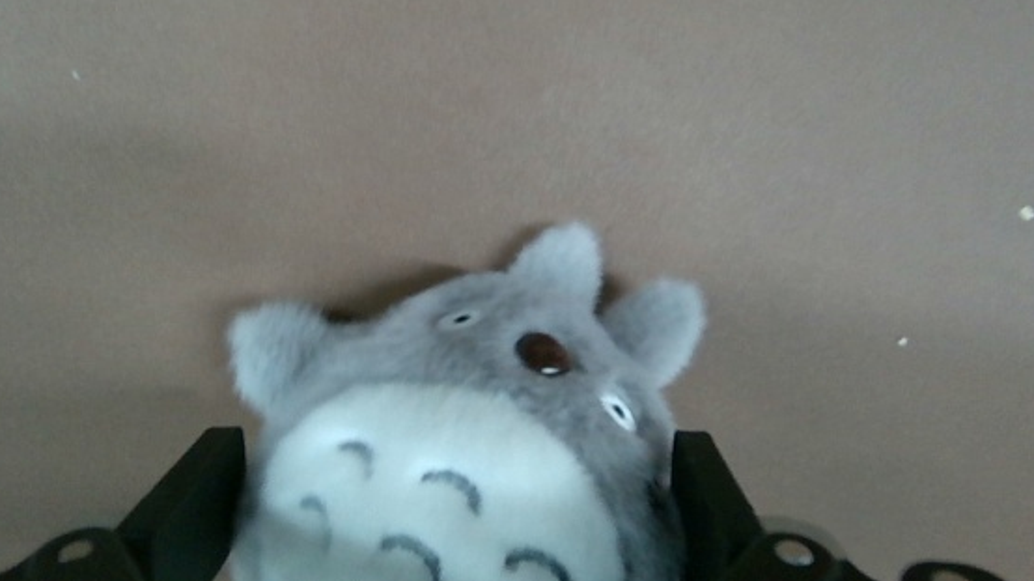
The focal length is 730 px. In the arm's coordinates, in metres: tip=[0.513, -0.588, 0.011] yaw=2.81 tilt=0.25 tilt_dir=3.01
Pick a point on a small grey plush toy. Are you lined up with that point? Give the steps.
Small grey plush toy: pixel (458, 481)
Going straight down, the gripper lands at: (458, 472)
Error right in the picture ≈ -0.007 m
Error up in the picture ≈ 0.018 m
Picture right, in the arm's axes = (cos(yaw), sin(yaw)) = (cos(2.81), sin(2.81)) = (-0.946, 0.326)
Picture up, in the arm's axes = (-sin(yaw), cos(yaw)) = (-0.326, -0.946)
Move = error right × picture right + error up × picture up = -0.007 × (-0.946, 0.326) + 0.018 × (-0.326, -0.946) = (0.001, -0.019) m
Target = tip + move = (0.513, -0.588) + (0.001, -0.019) = (0.514, -0.607) m
Distance to move = √(0.001² + (-0.019)²) = 0.019 m
Lined up (within 0.02 m)? 0.019 < 0.02, so yes
